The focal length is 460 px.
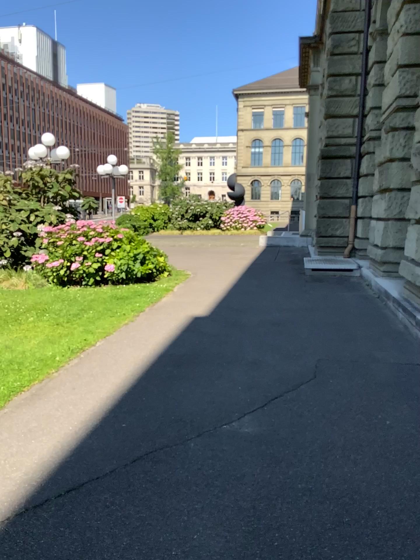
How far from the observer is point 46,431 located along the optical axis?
309 cm

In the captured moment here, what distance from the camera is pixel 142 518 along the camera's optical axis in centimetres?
226

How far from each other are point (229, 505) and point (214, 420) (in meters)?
0.93

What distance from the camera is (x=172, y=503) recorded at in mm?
2369

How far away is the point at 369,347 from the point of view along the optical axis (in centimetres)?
480

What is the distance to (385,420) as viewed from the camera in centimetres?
325

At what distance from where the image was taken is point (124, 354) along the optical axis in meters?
4.61

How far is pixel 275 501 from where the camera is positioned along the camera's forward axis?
2381mm

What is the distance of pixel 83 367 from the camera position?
4.22 m

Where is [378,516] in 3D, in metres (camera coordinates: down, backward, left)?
(1.19, -2.25, -0.83)

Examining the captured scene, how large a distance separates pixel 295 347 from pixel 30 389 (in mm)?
2607

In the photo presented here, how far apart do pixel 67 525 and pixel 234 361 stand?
2466 mm

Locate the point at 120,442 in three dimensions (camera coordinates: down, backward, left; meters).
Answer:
(1.08, -2.96, 0.57)

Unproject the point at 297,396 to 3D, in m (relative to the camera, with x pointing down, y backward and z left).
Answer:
(0.98, -3.67, -0.71)

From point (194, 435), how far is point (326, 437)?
0.86 metres

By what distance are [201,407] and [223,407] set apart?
0.54ft

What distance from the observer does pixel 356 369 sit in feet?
13.8
